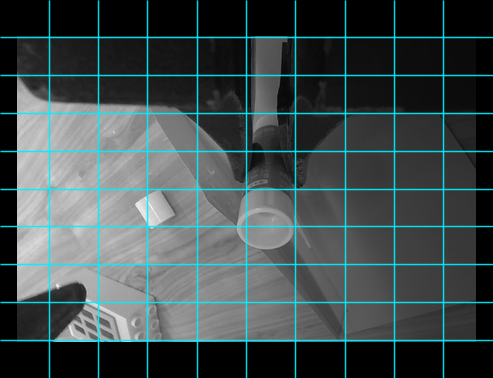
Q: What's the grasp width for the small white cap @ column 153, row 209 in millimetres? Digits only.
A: 20
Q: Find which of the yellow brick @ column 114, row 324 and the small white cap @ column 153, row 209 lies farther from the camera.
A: yellow brick
